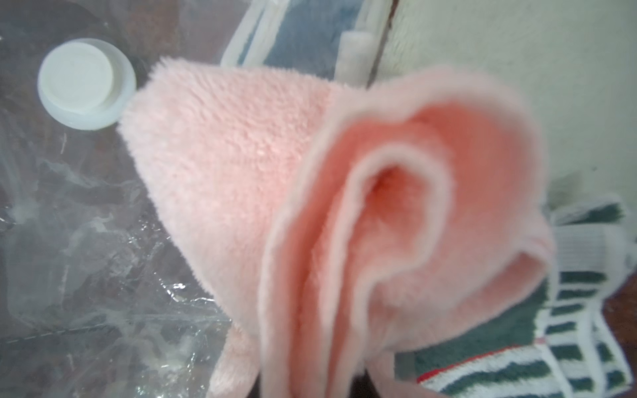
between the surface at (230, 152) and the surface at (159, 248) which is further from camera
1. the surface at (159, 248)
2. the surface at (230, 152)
1

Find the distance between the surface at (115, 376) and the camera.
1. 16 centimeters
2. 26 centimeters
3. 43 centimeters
1

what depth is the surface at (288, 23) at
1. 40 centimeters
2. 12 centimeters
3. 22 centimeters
2

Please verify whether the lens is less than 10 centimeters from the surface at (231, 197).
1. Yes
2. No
1

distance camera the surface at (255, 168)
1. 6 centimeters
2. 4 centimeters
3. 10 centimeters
1

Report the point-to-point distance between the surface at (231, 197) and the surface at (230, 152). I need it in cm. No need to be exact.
1 centimeter

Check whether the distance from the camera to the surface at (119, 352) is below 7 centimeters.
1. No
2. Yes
1

